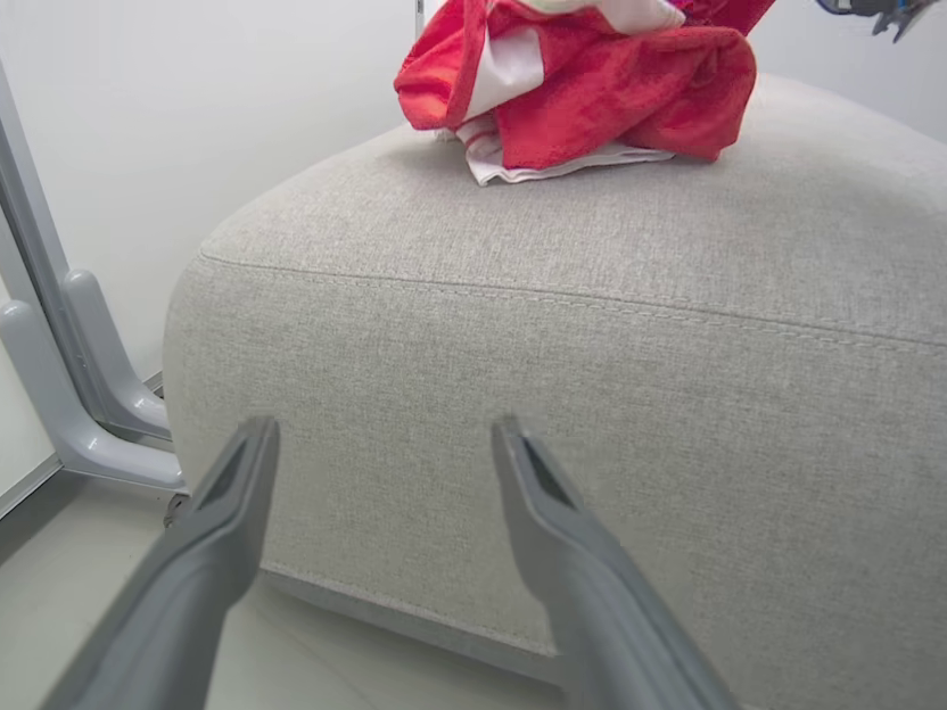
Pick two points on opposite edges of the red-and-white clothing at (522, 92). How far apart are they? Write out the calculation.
Real span ≈ 20.0 cm
Edges: (396, 92), (751, 92)
Span in the image = 751 - 396 = 355 px
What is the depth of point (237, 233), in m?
0.34
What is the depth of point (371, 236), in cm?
30.1
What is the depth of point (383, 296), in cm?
28.0
